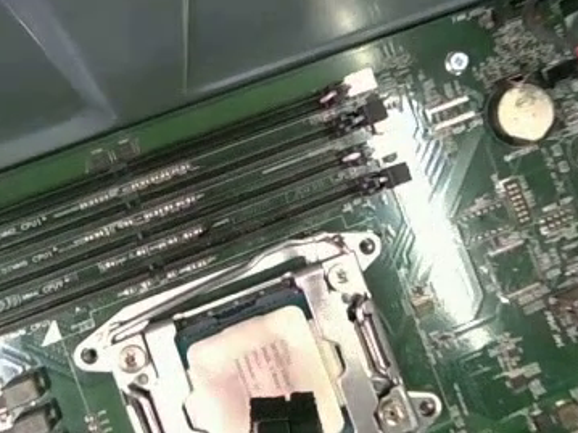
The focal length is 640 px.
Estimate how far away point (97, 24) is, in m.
0.110
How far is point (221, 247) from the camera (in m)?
0.202
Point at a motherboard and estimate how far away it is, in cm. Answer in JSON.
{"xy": [396, 229], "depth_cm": 21.0}
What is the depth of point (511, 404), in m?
0.210
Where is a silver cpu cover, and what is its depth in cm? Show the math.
Position in the image: (300, 330)
Edge pixels: (119, 390), (384, 333)
Size in pixels = √((384 - 119)² + (390 - 333)²) = 271 px
True size ≈ 8.4 cm
Depth = focal length × true size / size in pixels = 640 × 8.4 / 271 = 19.8 cm
